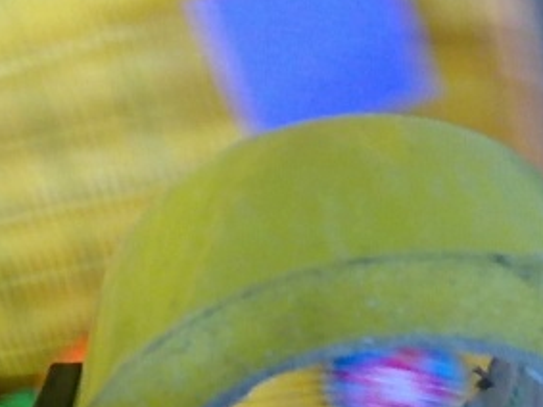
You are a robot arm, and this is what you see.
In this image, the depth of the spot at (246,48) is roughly 25.3 cm.
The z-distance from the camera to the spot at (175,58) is 31.6 cm.
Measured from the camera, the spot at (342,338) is 10.8 cm away.
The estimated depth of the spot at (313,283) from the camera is 10.4 cm.
